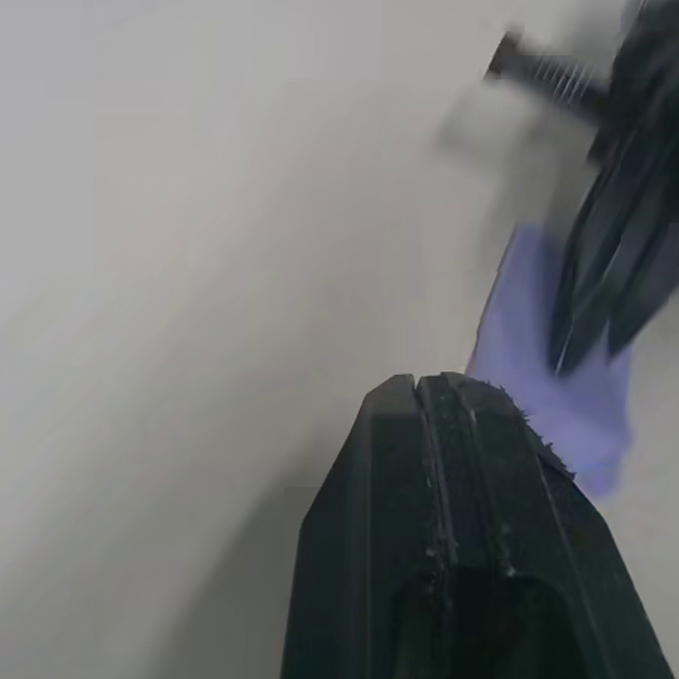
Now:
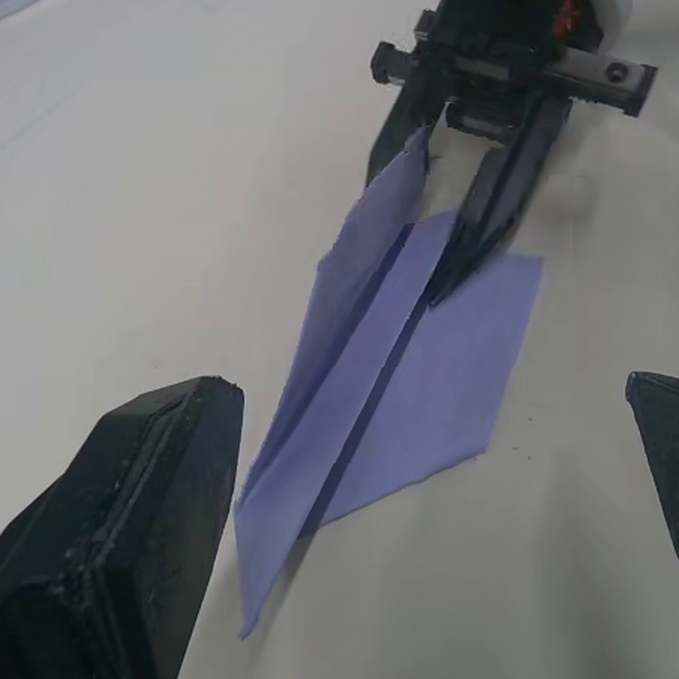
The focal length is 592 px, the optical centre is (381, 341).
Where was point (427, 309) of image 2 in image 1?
moved
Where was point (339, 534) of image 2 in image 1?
hidden
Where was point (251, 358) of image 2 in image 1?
[320, 376]
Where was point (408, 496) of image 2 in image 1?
hidden
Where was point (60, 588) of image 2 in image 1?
on the gripper
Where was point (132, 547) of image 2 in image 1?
on the gripper
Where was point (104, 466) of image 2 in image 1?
on the gripper
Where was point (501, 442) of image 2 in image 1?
hidden
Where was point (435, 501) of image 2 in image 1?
hidden
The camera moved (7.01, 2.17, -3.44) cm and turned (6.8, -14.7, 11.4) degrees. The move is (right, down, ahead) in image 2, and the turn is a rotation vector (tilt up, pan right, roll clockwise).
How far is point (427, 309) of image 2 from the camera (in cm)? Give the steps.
In image 1: it moved, so can't triangulate
Estimated depth ≈ 19.4 cm
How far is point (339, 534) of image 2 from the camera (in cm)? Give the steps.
In image 1: hidden, so can't triangulate
Estimated depth ≈ 15.5 cm
